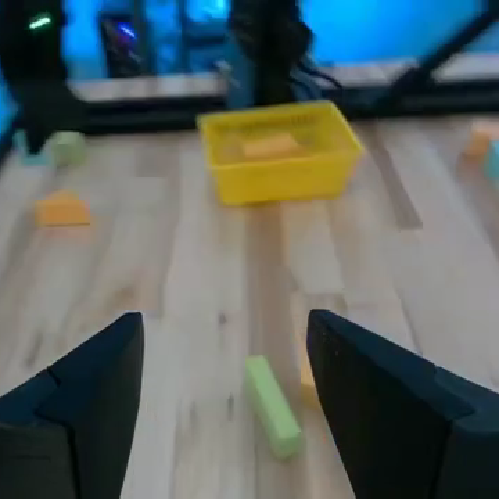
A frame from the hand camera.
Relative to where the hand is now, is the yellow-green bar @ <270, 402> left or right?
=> Right
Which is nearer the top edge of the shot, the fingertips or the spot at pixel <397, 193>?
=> The spot at pixel <397, 193>
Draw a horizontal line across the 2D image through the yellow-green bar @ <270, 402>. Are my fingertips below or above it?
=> Above
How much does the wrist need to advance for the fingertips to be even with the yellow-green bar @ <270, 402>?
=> About 14.0 centimetres
